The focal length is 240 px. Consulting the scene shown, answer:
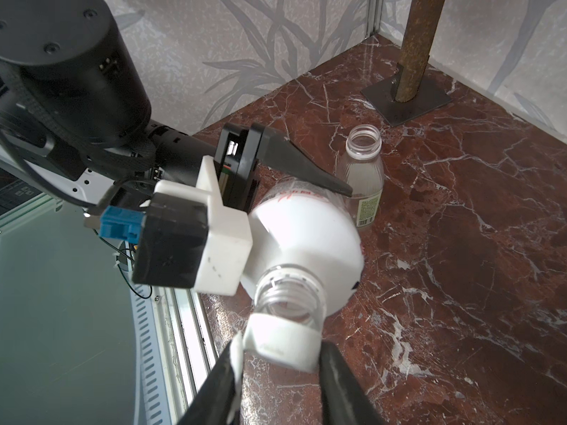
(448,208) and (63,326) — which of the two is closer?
(448,208)

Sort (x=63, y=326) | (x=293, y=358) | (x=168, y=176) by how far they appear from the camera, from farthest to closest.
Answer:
(x=63, y=326), (x=168, y=176), (x=293, y=358)

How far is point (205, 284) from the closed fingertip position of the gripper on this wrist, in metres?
0.041

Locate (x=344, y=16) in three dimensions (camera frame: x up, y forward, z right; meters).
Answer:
(0.528, 0.697, 0.175)

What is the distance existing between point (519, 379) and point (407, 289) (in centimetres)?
15.3

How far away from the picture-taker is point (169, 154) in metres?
0.175

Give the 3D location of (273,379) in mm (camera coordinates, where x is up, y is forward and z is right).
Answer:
(-235, 358, -16)

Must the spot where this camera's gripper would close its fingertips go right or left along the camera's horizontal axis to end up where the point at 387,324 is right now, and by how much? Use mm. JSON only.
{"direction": "right", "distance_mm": 158}

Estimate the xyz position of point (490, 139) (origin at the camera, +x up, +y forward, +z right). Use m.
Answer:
(0.133, 0.473, 0.402)

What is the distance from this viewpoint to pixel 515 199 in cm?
41.2

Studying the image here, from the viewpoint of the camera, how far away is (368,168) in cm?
30.0

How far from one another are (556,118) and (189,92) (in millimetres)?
813

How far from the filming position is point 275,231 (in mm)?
123

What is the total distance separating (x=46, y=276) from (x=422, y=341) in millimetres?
762

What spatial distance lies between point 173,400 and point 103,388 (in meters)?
0.137

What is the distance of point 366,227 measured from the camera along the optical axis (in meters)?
0.440

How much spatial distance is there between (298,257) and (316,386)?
0.314 m

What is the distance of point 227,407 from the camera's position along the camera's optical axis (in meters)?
0.068

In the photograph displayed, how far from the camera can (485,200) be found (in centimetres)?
42.1

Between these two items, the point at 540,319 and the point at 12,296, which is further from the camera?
the point at 12,296

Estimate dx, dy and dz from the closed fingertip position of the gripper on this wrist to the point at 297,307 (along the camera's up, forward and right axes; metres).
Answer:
(0.016, 0.001, 0.007)

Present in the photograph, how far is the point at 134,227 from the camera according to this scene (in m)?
0.100

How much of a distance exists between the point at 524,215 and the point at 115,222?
1.806ft

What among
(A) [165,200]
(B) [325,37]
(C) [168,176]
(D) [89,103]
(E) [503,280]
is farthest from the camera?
(B) [325,37]

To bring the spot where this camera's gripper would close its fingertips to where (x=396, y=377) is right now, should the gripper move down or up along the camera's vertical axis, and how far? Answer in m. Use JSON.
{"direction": "down", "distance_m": 0.162}

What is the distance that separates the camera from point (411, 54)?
1.545 feet
